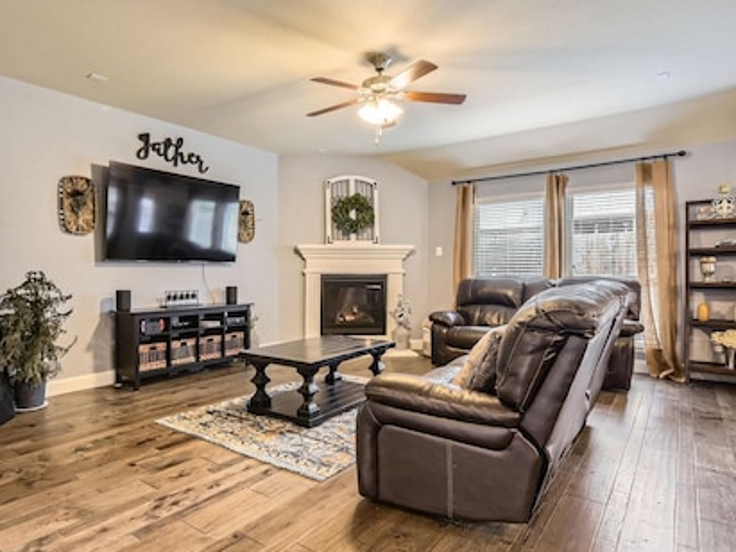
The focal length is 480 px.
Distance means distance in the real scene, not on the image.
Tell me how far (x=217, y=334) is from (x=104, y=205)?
1.75 meters

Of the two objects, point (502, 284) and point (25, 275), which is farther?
point (502, 284)

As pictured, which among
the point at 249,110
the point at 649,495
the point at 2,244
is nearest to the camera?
the point at 649,495

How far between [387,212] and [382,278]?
949mm

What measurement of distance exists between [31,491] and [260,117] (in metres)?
3.79

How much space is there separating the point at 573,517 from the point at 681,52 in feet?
10.9

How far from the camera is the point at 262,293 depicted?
20.0 feet

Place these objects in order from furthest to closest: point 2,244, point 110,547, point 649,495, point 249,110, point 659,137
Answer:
point 659,137
point 249,110
point 2,244
point 649,495
point 110,547

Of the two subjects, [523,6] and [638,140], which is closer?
[523,6]

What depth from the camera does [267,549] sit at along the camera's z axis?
190cm

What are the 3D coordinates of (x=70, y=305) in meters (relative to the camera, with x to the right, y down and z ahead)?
(-2.74, 0.27, 4.02)

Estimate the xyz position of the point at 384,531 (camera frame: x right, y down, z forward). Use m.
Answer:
(0.05, 1.11, 2.12)

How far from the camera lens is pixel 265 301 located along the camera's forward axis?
20.2ft

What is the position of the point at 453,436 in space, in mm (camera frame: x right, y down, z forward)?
(348, 684, 2123)

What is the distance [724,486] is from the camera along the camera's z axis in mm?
2794

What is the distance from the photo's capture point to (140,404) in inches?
146

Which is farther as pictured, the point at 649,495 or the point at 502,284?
the point at 502,284

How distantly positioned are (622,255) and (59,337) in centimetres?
603

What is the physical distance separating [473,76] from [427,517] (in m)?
3.30

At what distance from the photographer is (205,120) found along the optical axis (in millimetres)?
4820

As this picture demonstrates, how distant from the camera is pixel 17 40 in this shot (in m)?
2.94

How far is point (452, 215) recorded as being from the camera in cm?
695

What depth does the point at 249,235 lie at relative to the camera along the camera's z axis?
5.88 m
